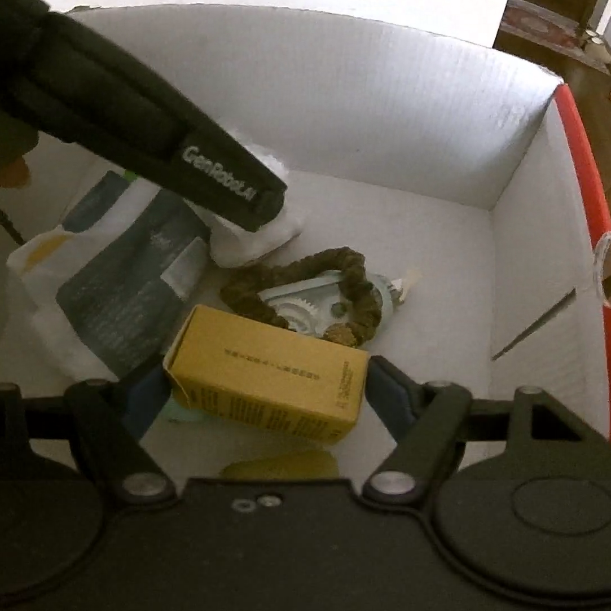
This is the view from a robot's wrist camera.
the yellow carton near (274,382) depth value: 0.125 meters
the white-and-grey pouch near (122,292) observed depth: 0.176 meters
